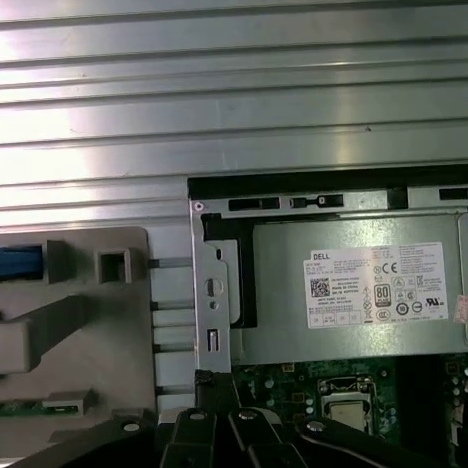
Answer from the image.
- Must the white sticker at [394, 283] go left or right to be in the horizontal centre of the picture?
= left
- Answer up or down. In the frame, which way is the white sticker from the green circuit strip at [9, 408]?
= up
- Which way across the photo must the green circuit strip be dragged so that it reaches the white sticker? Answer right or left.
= right
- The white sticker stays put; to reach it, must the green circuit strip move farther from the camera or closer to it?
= closer
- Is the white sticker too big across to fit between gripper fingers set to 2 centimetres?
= yes
